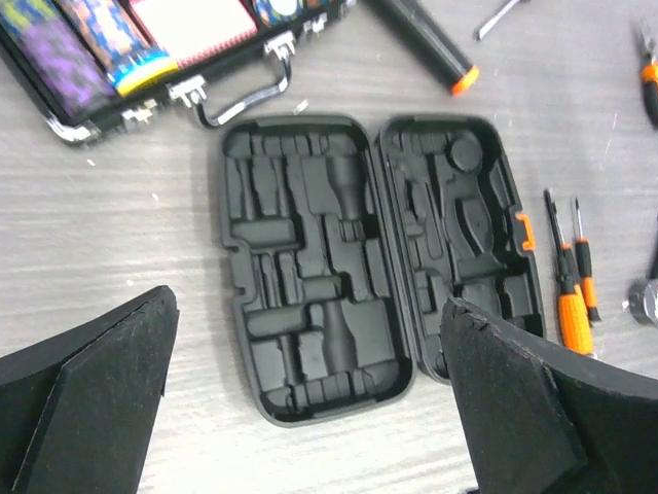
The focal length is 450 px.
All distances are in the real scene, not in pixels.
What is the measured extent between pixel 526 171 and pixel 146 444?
0.50 meters

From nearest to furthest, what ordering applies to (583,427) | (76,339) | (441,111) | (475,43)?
(583,427), (76,339), (441,111), (475,43)

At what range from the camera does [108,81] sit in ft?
1.06

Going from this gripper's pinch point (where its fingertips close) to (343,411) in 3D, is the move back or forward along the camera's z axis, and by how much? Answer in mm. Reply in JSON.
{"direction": "forward", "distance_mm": 206}

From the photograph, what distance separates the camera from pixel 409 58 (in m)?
0.48

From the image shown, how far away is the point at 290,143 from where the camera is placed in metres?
0.40

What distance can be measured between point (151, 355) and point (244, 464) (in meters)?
0.27

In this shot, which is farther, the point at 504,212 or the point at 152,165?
the point at 504,212

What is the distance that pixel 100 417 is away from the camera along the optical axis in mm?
95

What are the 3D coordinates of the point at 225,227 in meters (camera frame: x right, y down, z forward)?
(-0.081, -0.015, 0.346)

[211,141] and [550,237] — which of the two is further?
[550,237]

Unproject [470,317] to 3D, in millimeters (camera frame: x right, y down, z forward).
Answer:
(39, 19, 123)

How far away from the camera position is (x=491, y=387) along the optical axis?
108 mm

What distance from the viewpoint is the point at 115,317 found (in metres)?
0.11

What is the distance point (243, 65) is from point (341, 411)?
0.31 m

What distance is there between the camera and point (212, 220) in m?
0.38

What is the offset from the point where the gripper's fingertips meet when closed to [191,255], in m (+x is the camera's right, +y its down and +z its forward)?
(-0.107, -0.011, 0.215)

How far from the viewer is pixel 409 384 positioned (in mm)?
378

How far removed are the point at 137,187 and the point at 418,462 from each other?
0.34 metres

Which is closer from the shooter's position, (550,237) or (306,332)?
(306,332)

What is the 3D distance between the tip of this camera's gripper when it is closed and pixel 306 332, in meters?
0.22

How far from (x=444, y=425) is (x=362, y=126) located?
290 mm

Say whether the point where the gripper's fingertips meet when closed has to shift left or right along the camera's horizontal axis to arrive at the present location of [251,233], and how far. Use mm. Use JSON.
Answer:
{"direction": "left", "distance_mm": 58}

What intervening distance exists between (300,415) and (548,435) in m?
0.29

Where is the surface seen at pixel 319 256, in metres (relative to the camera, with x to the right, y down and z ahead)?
(-0.009, 0.008, 0.377)

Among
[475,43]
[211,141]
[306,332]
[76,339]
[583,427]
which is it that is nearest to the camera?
[583,427]

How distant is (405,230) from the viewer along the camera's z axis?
42.0 cm
